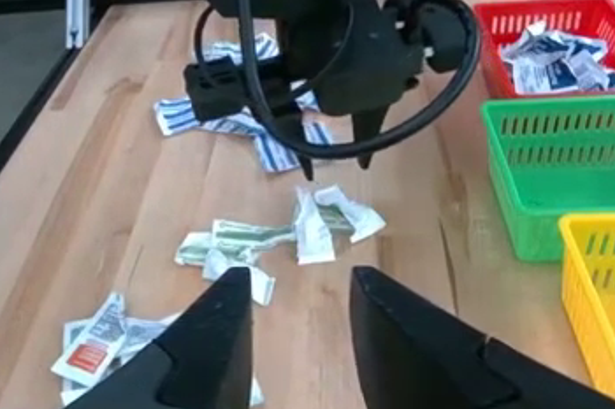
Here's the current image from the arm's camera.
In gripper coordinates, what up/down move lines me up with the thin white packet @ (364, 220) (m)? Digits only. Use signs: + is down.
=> 0.099
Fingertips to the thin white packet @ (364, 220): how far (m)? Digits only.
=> 0.301
